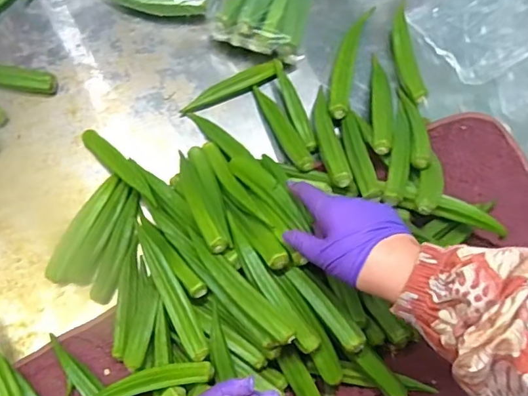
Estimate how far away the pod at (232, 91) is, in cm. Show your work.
Opposite edges: (180, 113), (282, 63)
Real size ≈ 13.6 cm
Apparent size = √((282 - 180)² + (113 - 63)²) = 114 px
Focal length ≈ 470 px
Distance from the camera = focal length × real size / apparent size = 470 × 13.6 / 114 = 56.1 cm
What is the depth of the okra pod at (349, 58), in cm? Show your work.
Opposite edges: (362, 15), (337, 120)
Real size ≈ 13.1 cm
Apparent size = √((362 - 337)² + (120 - 15)²) = 108 px
Distance from the camera = focal length × real size / apparent size = 470 × 13.1 / 108 = 57.0 cm
